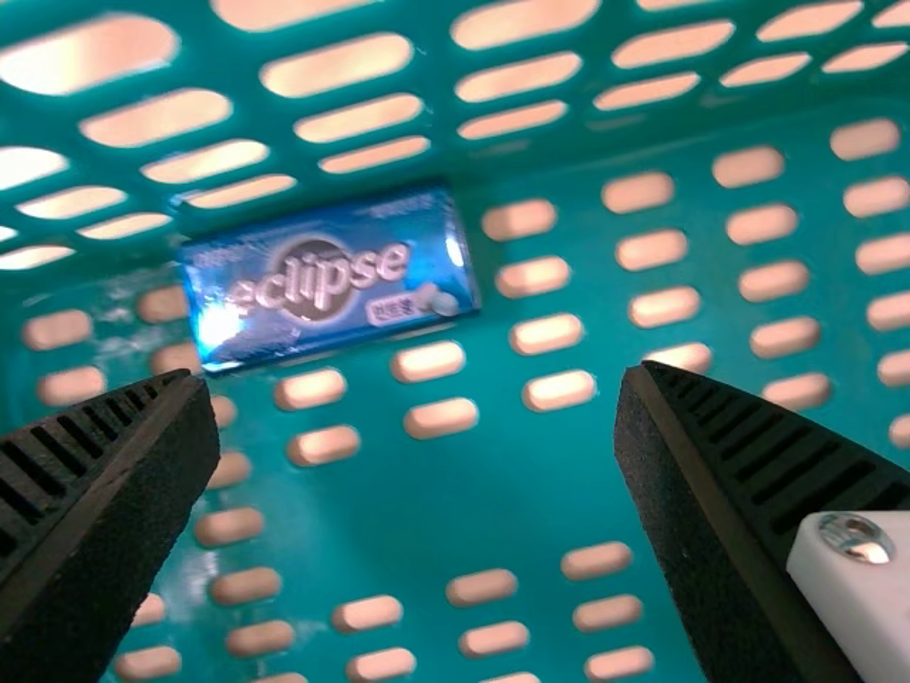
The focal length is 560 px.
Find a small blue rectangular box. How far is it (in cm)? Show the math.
Pixel: (314, 281)
Edges: (190, 311), (465, 244)
Span in the image = √((465 − 190)² + (311 − 244)²) = 283 px
Physical span ≈ 7.6 cm
Distance from the camera = focal length × physical span / span in the image = 560 × 7.6 / 283 = 15.0 cm
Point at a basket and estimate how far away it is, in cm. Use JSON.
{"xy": [674, 171], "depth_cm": 16.8}
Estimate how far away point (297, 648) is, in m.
0.175
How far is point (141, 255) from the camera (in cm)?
15.8
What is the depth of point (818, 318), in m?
0.171
